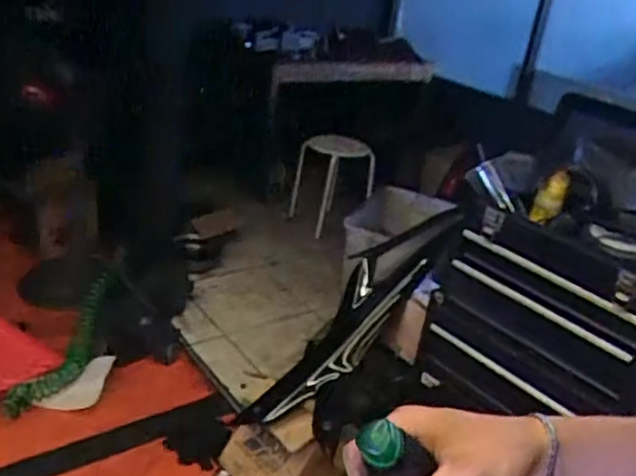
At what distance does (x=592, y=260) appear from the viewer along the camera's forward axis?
122.9cm

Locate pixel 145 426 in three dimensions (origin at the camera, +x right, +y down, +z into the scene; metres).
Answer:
(-0.534, 0.585, 2.022)

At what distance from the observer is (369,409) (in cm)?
164.1

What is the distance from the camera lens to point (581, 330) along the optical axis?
1.257 metres

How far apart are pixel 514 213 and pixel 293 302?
1.560 m

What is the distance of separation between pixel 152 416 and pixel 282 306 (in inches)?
33.28

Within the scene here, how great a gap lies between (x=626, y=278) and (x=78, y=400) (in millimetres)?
1664

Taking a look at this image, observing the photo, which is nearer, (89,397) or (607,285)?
(607,285)

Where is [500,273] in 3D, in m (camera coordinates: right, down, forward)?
(0.385, 0.075, 1.377)

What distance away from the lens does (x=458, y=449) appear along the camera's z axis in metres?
0.400

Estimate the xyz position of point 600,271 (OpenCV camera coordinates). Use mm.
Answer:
(524, 61, 1213)

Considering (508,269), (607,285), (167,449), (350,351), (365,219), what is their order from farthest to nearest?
(365,219), (167,449), (350,351), (508,269), (607,285)

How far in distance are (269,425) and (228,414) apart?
504 millimetres

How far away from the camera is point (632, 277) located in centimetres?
118.4

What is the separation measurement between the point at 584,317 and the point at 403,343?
1.709 feet

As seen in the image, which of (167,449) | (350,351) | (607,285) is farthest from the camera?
(167,449)

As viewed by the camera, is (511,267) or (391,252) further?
(391,252)

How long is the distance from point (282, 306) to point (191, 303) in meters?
0.384

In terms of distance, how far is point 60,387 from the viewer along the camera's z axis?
6.821 ft

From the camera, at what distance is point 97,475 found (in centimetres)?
182.6

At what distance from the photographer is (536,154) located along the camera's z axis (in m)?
1.458

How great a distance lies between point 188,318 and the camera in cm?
252.3

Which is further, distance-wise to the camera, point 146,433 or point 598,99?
point 146,433
